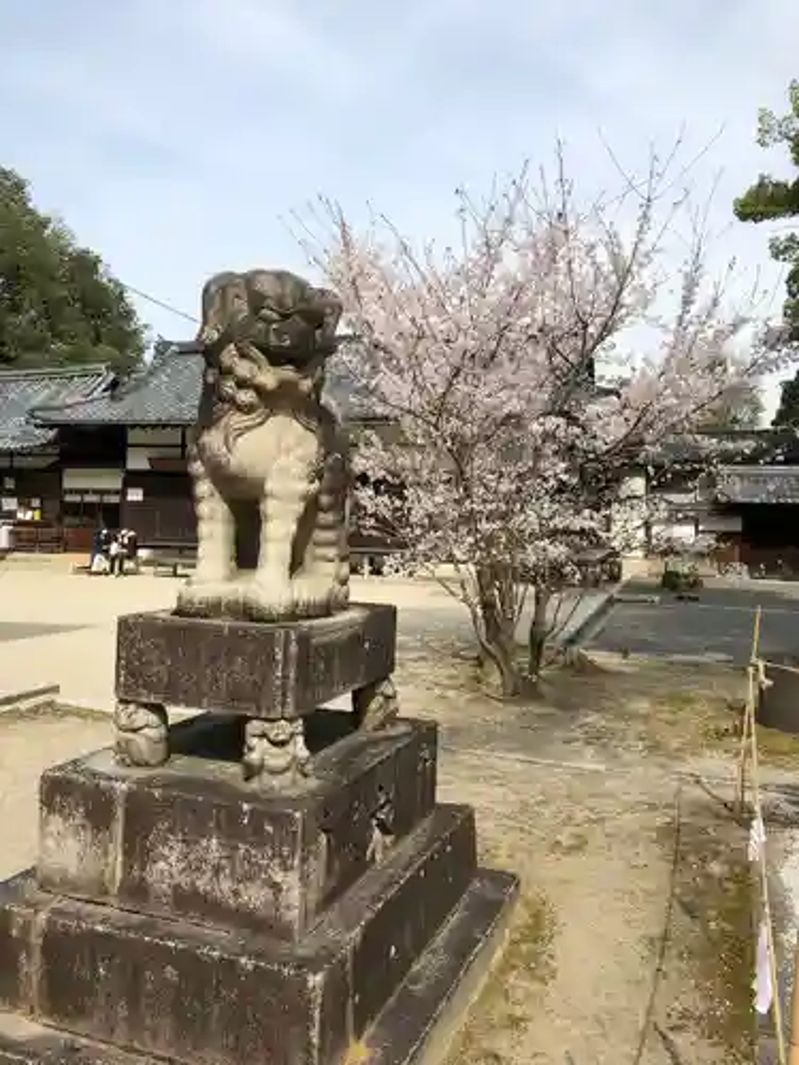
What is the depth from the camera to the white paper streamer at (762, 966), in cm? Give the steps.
Edges: (760, 921), (764, 1014)
Physical span across the line of sight ≈ 24.3 cm
Span in the image = √((764 - 760)² + (1014 - 921)²) = 93 px
Focal length ≈ 830 px
Distance from the camera = focal length × physical span / span in the image = 830 × 24.3 / 93 = 216.9 cm
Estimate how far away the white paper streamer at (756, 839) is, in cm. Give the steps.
Edges: (760, 816), (753, 862)
Physical span across the line of sight ≈ 19.3 cm
Span in the image = √((760 - 753)² + (862 - 816)²) = 47 px
Distance from the camera = focal length × physical span / span in the image = 830 × 19.3 / 47 = 340.8 cm
